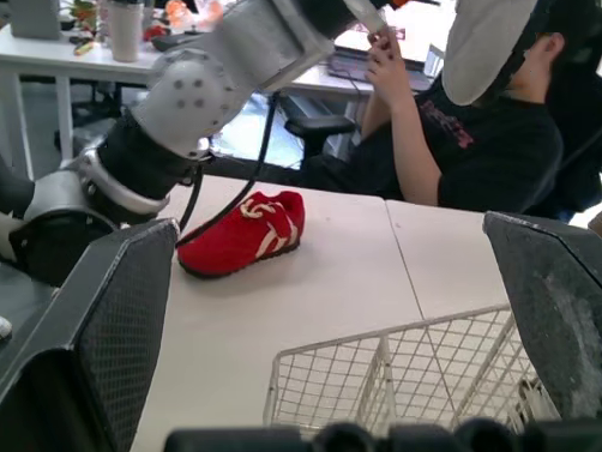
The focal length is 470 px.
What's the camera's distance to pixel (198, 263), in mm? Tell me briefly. Measured from the camera, pixel (198, 263) is 500 millimeters away.
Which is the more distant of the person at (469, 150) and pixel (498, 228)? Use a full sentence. Of the person at (469, 150) and pixel (498, 228), the one with the larger depth is the person at (469, 150).
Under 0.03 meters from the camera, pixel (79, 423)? No
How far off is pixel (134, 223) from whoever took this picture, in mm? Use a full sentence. From where the picture was taken, pixel (134, 223) is about 325 millimeters away.
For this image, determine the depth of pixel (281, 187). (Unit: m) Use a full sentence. From the viewpoint of this photo, pixel (281, 187) is 0.701 meters away.
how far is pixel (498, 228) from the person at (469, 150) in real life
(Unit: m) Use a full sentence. The straight-line distance between the person at (469, 150) and pixel (498, 228) is 0.901 meters.
